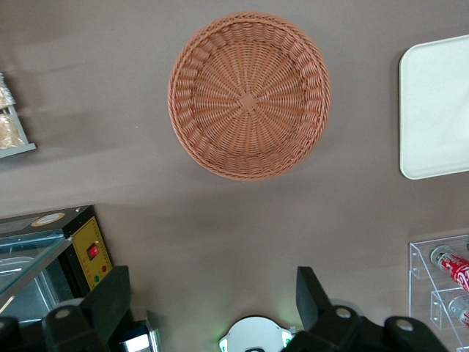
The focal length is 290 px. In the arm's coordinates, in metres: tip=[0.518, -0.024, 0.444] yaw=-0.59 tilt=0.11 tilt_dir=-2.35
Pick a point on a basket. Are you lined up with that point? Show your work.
Basket: pixel (250, 89)
Going straight down, the gripper lands at: (233, 148)
Offset right in the picture ≈ 0.035 m
Offset up in the picture ≈ 0.114 m
Picture right, in the arm's axes = (cos(yaw), sin(yaw)) = (cos(-0.59), sin(-0.59)) = (0.831, -0.556)
Picture up, in the arm's axes = (-sin(yaw), cos(yaw)) = (0.556, 0.831)
Move = offset right · picture right + offset up · picture up = 0.035 · (0.831, -0.556) + 0.114 · (0.556, 0.831) = (0.092, 0.075) m
Target = tip + move = (0.518, -0.024) + (0.092, 0.075) = (0.610, 0.051) m
Length of the move = √(0.092² + 0.075²) = 0.119 m
Lined up (within 0.02 m)? 0.119 ≥ 0.02, so no
